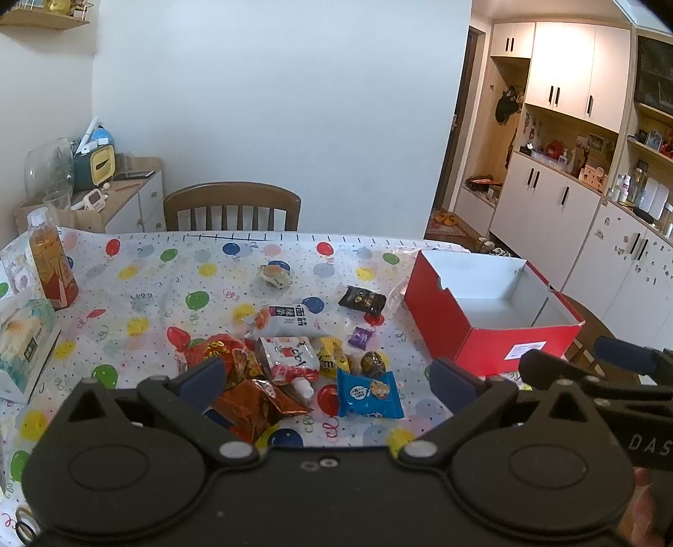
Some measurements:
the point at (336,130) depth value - 1214mm.
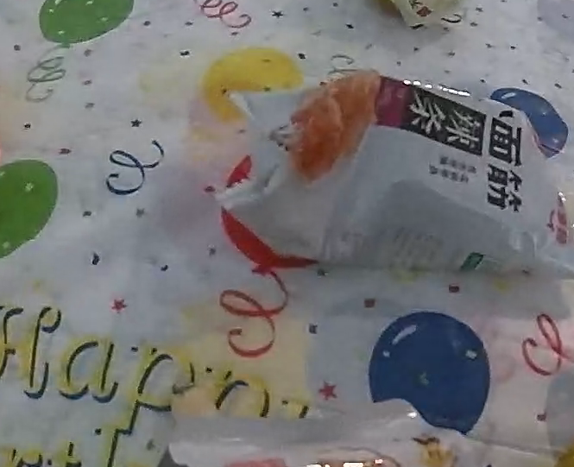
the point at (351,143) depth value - 184mm.
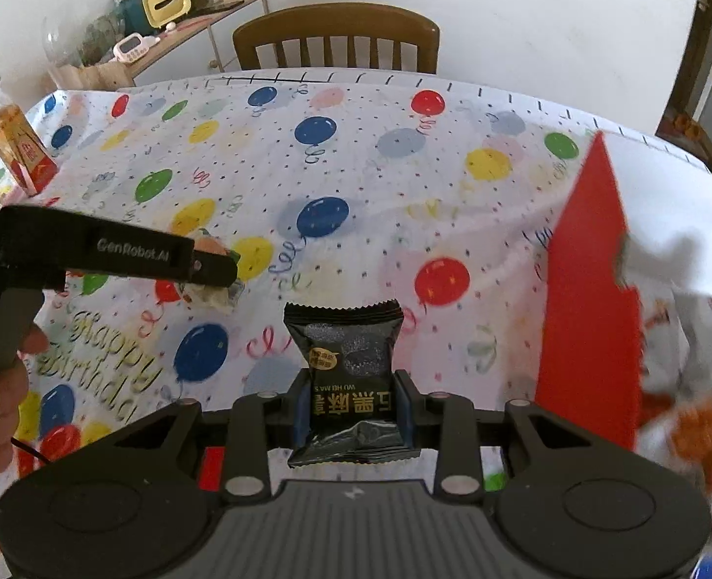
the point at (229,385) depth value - 216mm.
